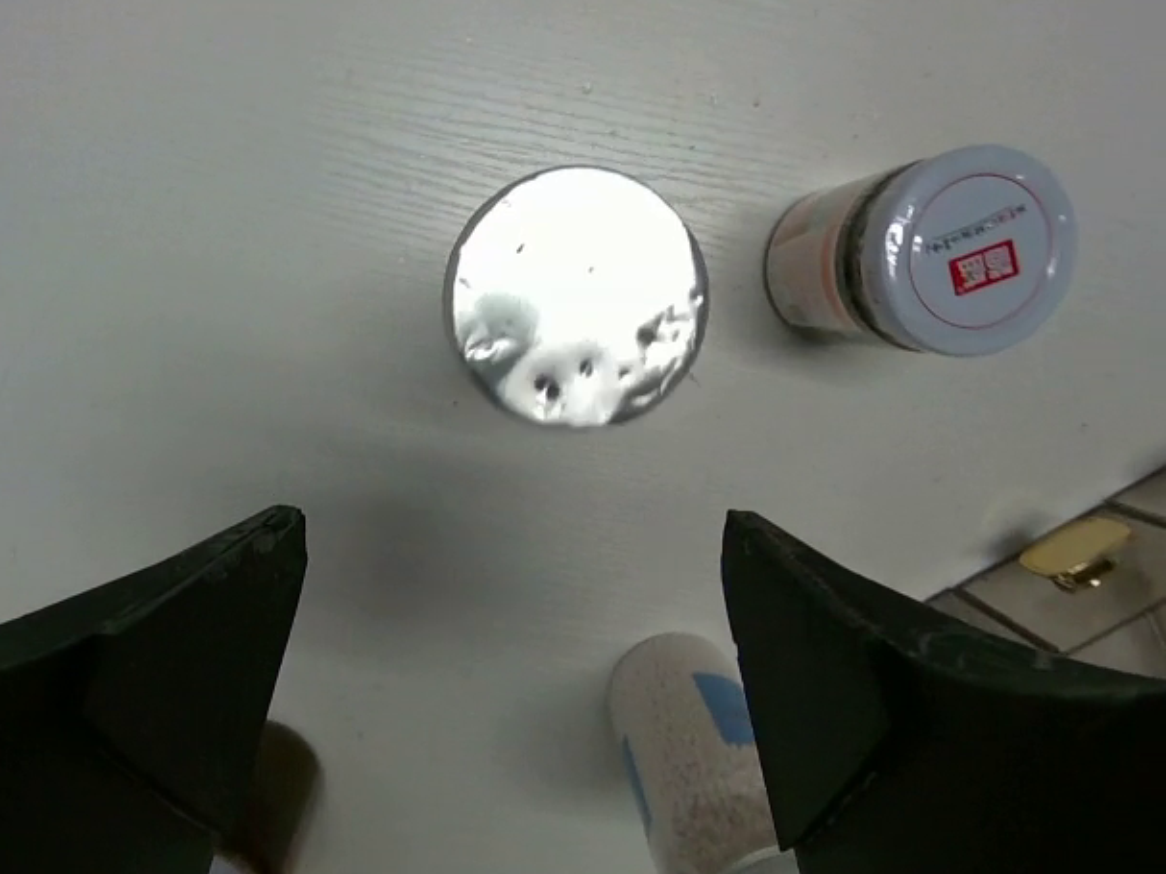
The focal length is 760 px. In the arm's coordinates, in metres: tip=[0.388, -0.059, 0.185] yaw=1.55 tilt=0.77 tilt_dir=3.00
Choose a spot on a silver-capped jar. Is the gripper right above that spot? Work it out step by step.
Silver-capped jar: pixel (575, 281)
Where the gripper would land: (482, 431)
Offset right in the image ≈ 0.016 m
Offset up in the image ≈ 0.049 m
Image right, in the arm's axes = (cos(yaw), sin(yaw)) = (cos(1.55), sin(1.55)) = (0.021, 1.000)
Image up, in the arm's axes = (-sin(yaw), cos(yaw)) = (-1.000, 0.021)
Move = offset right × image right + offset up × image up = 0.016 × (0.021, 1.000) + 0.049 × (-1.000, 0.021) = (-0.049, 0.017) m
Target = tip + move = (0.388, -0.059) + (-0.049, 0.017) = (0.339, -0.042) m
Length of the move = √((-0.049)² + 0.017²) = 0.052 m
Lined up (within 0.02 m)? 0.052 ≥ 0.02, so no
